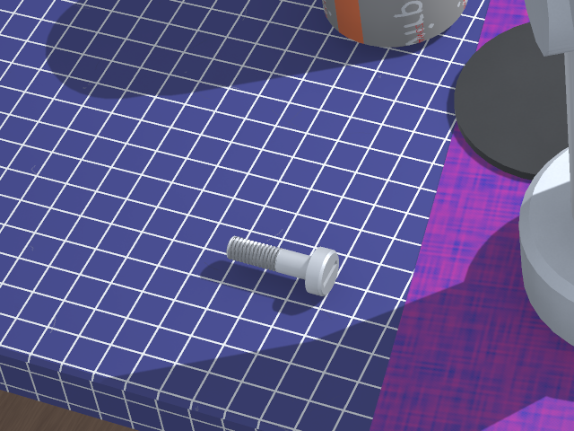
### I need the actual distance from pixel <246, 239> to the bolt seen at <289, 262>, not the on-screen one. Round it. Reply in plain English.
About 1 in, straight-line.

### Say the depth of the bolt seen at <289, 262>. Round it. Reply in plain English.
It's roughly 37 in from the lens.

### From pixel <465, 321>, how far is pixel <173, 329>? Round it. Reply in plain English.
The distance is about 5 in.

### I need to know: is pixel <173, 329> over 30 in from the camera? Return a boolean.
True

